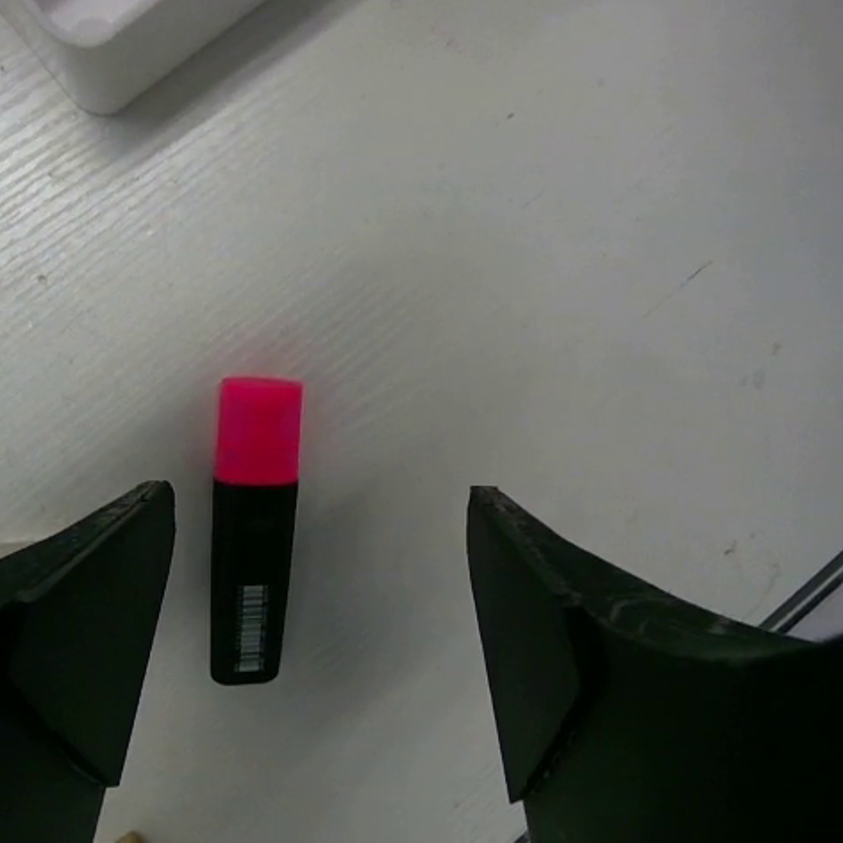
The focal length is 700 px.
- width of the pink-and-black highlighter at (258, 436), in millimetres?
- Best guess: 25 millimetres.
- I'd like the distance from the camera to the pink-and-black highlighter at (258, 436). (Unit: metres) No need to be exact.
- 0.22 metres or so.
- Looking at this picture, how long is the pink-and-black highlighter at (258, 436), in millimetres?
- Estimated 105 millimetres.
